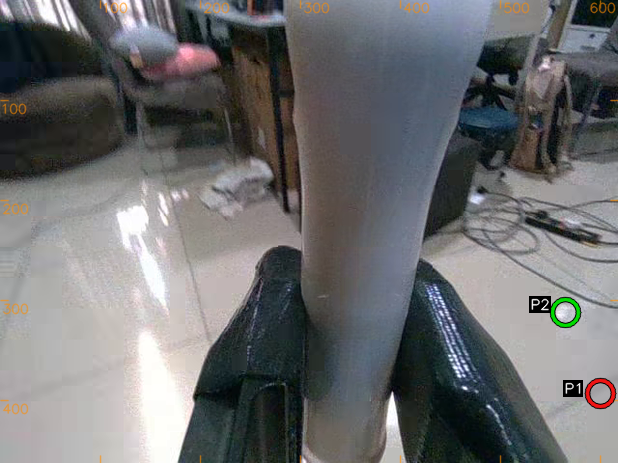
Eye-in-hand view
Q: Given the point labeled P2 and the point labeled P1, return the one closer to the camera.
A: point labeled P1
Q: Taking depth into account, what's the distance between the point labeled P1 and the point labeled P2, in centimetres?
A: 22.0
